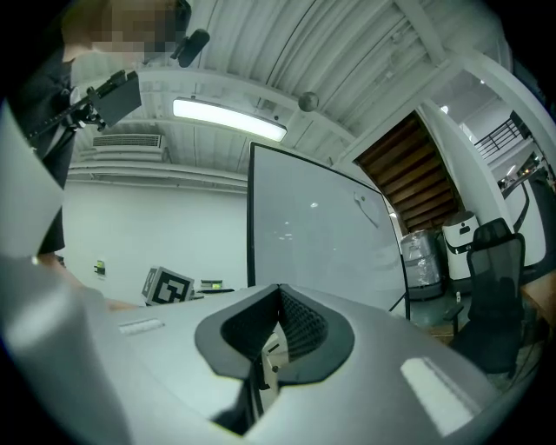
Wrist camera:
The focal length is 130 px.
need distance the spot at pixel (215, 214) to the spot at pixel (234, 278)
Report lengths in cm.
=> 106.5 cm.
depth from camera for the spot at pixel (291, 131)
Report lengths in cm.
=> 158.0 cm.
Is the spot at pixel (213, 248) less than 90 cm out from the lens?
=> No.
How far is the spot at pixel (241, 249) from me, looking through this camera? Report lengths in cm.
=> 198.9 cm.
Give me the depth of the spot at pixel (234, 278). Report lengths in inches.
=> 70.1 in.
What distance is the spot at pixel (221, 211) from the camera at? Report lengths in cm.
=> 208.5 cm.
